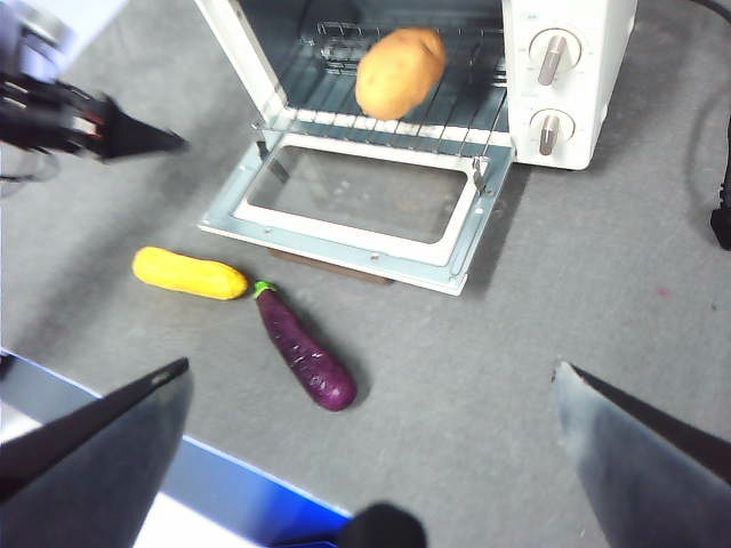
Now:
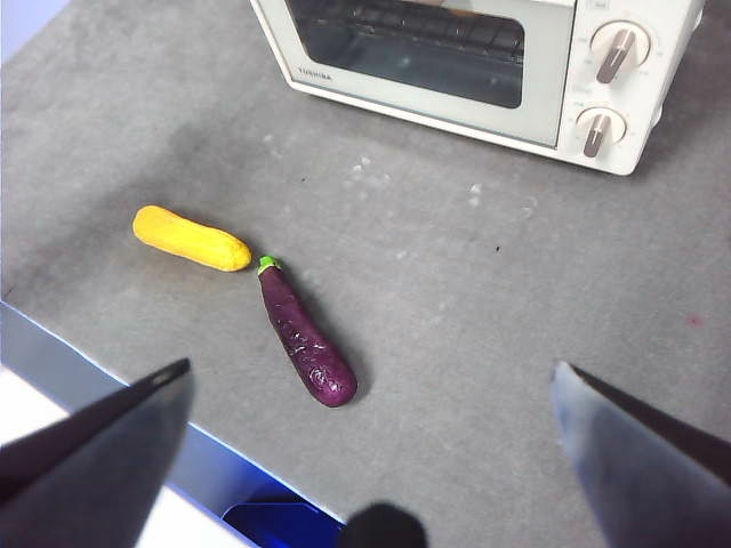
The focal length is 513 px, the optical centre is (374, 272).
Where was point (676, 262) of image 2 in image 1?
[640, 241]
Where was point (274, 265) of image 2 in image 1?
[269, 288]
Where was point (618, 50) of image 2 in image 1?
[552, 54]
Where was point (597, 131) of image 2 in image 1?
[548, 130]
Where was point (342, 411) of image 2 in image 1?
[345, 415]
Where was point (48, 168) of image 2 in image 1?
[49, 226]
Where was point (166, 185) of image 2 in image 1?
[162, 229]
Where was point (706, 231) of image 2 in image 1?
[663, 211]
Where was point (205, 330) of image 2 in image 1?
[209, 356]
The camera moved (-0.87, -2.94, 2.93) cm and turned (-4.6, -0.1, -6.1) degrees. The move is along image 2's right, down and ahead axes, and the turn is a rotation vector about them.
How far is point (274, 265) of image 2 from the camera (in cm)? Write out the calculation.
Match in image 1: (269, 288)
Lens distortion: small
With the camera's turn undone = (269, 288) rotated by (4.6, 0.1, 6.1) degrees = (271, 236)
Parallax in y = 236 - 265 = -29 px
Pixels from centre = 236 - 272 = -36 px
Depth = (focal length × move down - pixels from centre × move ahead) / parallax = (513 × (-2.94) - (-36) × 2.93) / (-29) = (-1508.22 - (-105.48)) / (-29) = -1402.74 / (-29) = 48.4 cm
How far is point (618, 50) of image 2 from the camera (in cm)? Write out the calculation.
Match in image 1: (552, 54)
Lens distortion: small
With the camera's turn undone = (552, 54) rotated by (4.6, 0.1, 6.1) degrees = (585, 25)
Parallax in x = 585 - 618 = -33 px
Pixels from centre = 585 - 374 = 211 px
Depth = (focal length × move right - pixels from centre × move ahead) / parallax = (513 × (-0.87) - 211 × 2.93) / (-33) = (-446.31 - 618.23) / (-33) = -1064.54 / (-33) = 32.3 cm
